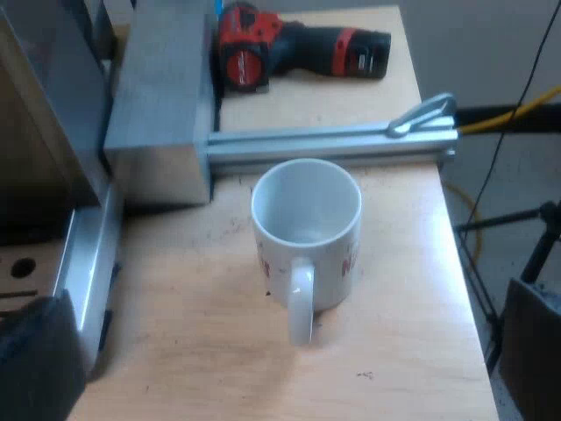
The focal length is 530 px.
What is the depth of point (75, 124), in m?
0.414
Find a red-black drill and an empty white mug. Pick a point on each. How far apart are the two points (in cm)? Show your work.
Red-black drill: pixel (298, 48), depth: about 59.9 cm
Empty white mug: pixel (307, 228), depth: about 45.3 cm
Difference across the image: about 19.8 cm
Depth difference = 59.9 - 45.3 = 14.6 cm
Distance = sqrt(difference across the image^2 + depth difference^2) = sqrt(19.8^2 + 14.6^2) = 24.6 cm
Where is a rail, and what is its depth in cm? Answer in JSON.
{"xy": [333, 140], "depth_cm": 51.3}
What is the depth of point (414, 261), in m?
0.459
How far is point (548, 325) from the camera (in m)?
0.088
